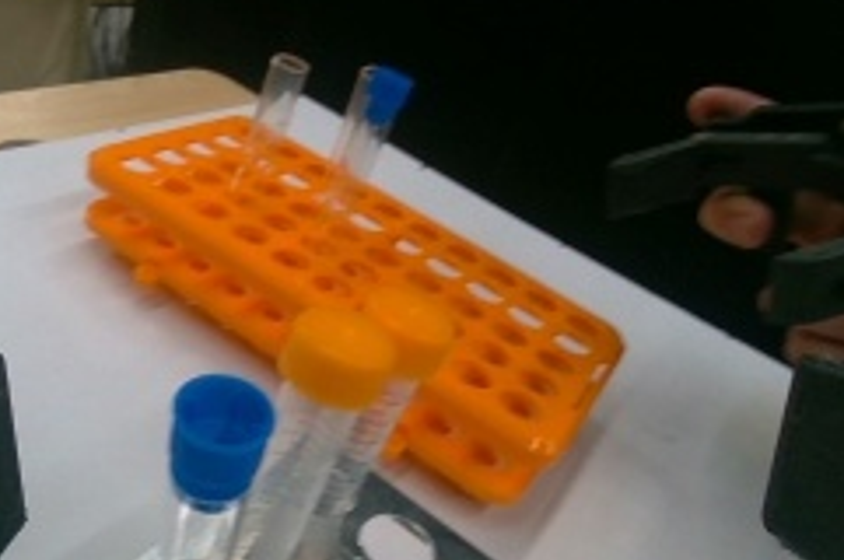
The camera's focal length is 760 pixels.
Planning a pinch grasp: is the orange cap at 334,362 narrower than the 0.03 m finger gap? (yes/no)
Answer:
yes
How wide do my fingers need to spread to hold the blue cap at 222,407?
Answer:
0.014 m
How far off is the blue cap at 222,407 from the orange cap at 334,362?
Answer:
0.026 m
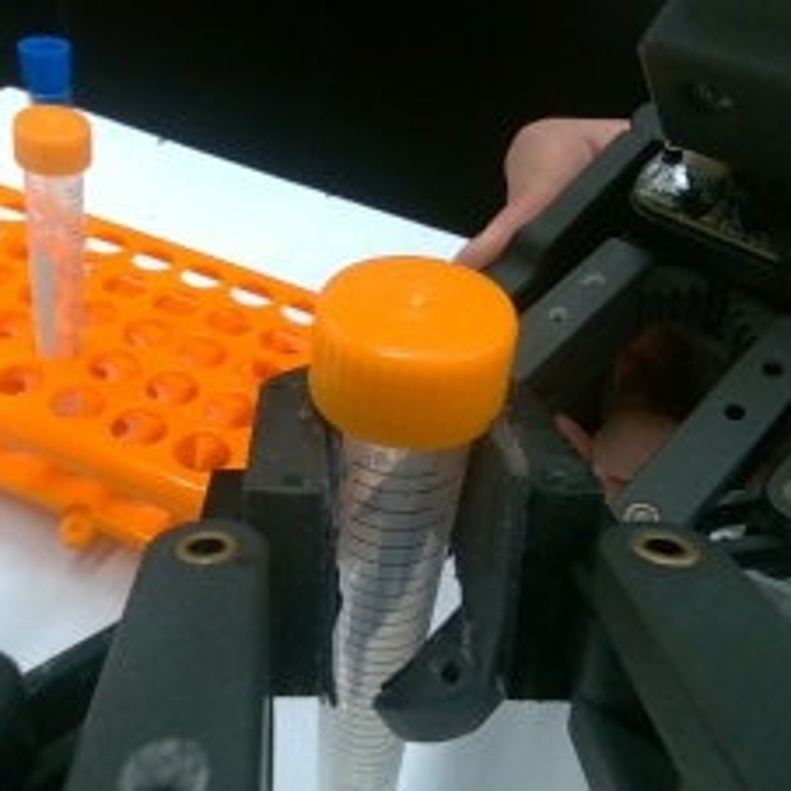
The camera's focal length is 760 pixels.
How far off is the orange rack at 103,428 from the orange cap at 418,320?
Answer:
0.171 m
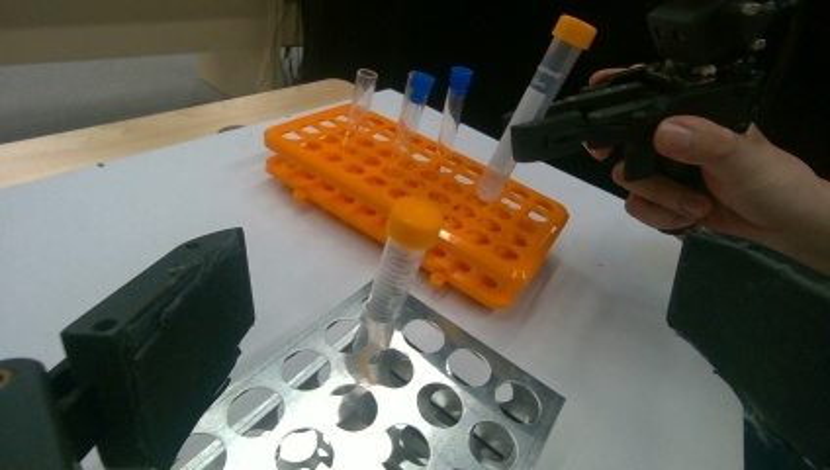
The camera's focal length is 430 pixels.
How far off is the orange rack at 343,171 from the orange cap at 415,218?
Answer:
0.179 m
